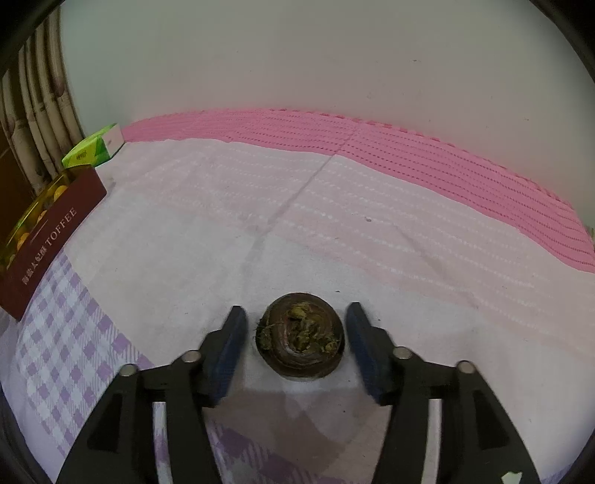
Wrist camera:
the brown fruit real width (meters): 0.043
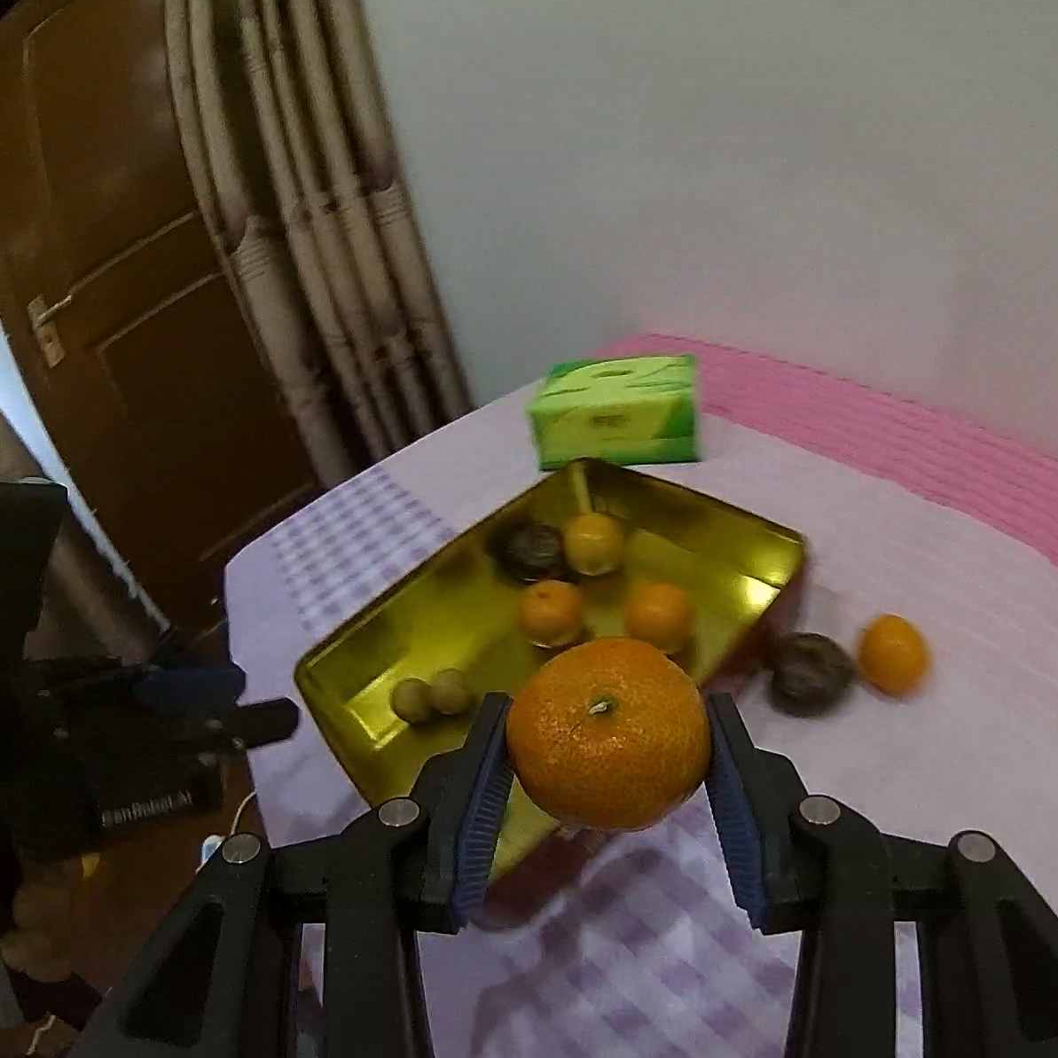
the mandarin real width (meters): 0.038
